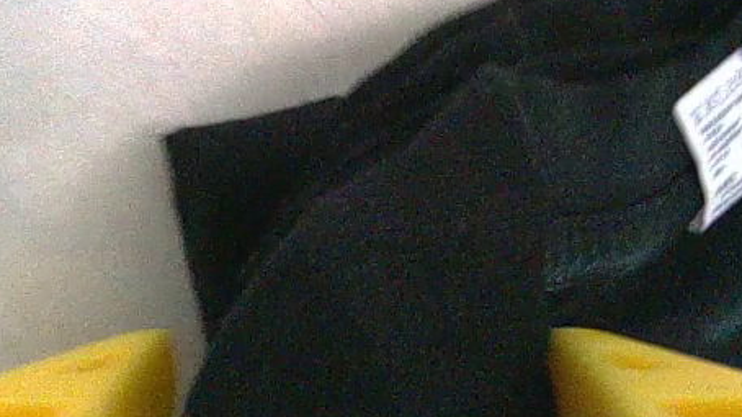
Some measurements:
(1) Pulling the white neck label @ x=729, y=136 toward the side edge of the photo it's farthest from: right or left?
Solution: Left
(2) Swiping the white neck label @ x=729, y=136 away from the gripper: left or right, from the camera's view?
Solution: Right
